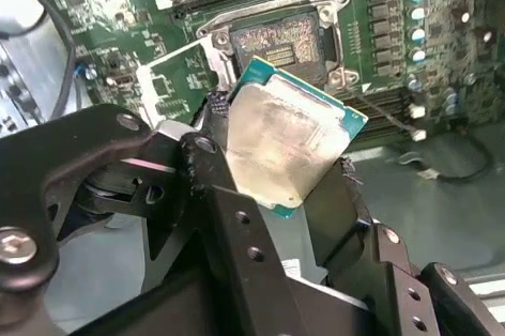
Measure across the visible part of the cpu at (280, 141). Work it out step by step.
Actual size ≈ 4.2 cm
Opposite edges: (228, 111), (328, 168)
Apparent size = √((328 - 228)² + (168 - 111)²) = 115 px
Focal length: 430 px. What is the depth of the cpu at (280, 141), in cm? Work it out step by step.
Depth = focal length × actual size / apparent size = 430 × 4.2 / 115 = 15.7 cm
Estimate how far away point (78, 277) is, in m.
0.304
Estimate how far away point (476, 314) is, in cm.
10.0
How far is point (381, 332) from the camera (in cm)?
8.3
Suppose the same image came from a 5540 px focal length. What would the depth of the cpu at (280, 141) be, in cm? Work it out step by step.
Depth = focal length × actual size / apparent size = 5540 × 4.2 / 115 = 202.3 cm
